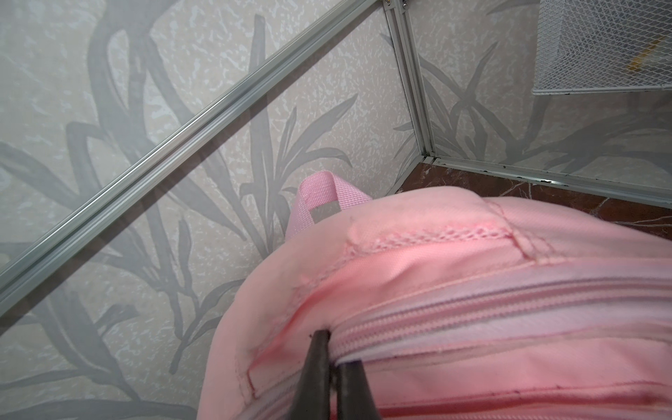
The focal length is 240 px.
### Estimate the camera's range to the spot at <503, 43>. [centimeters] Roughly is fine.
approximately 42 centimeters

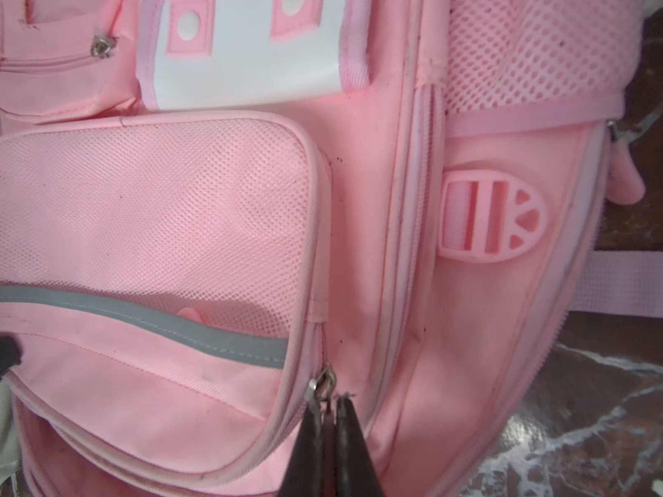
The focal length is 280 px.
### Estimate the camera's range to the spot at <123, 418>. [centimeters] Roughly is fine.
approximately 13 centimeters

